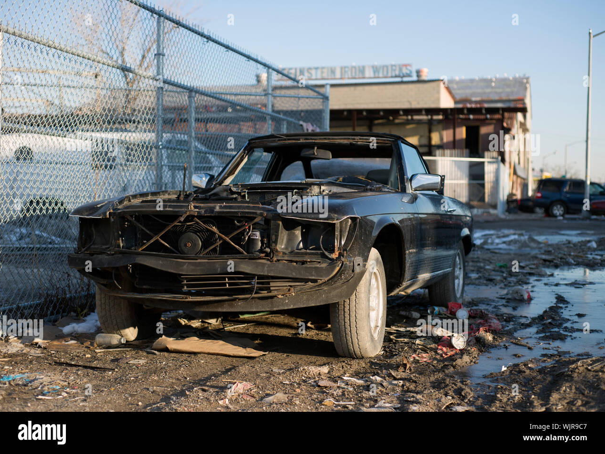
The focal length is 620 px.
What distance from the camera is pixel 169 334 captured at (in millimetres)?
5188

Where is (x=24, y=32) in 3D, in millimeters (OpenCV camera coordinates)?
(-2172, -1519, 4828)

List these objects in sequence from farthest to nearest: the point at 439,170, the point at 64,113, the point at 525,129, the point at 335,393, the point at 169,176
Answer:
the point at 525,129, the point at 439,170, the point at 169,176, the point at 64,113, the point at 335,393

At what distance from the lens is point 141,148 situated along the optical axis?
262 inches

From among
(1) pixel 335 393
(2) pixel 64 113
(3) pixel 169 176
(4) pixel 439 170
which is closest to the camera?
(1) pixel 335 393

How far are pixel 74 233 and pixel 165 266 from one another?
2.62m

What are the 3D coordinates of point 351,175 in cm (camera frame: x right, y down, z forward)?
(45, -48, 570)

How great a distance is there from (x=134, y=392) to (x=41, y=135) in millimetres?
2863

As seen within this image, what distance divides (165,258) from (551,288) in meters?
5.71

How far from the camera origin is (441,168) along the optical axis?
94.8 ft

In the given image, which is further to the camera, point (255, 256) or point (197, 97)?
point (197, 97)

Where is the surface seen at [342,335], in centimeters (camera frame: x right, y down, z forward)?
(27, 73, 419)

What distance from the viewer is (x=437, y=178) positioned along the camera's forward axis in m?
5.35

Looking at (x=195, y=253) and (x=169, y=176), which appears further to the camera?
(x=169, y=176)

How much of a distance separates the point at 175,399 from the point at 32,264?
8.75 ft

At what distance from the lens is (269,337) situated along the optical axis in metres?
5.12

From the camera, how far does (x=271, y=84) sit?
9781 millimetres

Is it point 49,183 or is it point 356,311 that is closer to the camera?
point 356,311

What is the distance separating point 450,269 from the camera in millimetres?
6285

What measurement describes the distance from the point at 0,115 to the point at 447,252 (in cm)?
409

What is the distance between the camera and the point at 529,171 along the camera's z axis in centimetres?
6028

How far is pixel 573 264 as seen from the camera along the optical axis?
10.7 meters

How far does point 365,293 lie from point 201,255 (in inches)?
44.3
